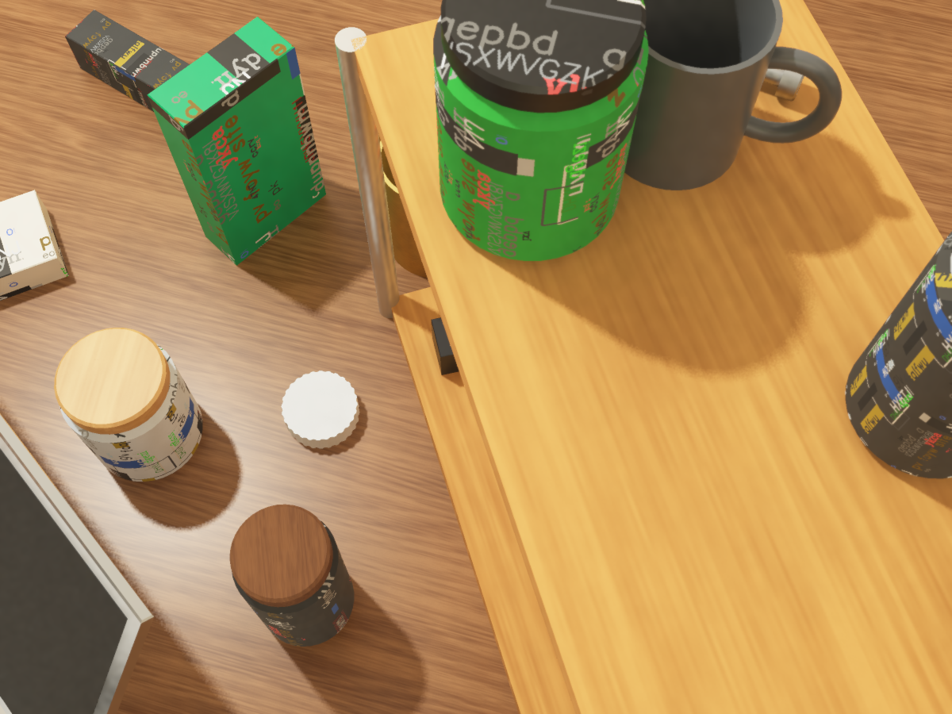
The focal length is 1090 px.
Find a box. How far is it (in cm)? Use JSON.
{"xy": [242, 139], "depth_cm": 76.6}
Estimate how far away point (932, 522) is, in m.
0.467
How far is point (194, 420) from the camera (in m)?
0.781
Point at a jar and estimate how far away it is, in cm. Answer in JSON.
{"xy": [128, 404], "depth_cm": 70.7}
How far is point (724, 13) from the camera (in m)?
0.516
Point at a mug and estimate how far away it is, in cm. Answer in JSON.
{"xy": [715, 102], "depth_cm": 48.1}
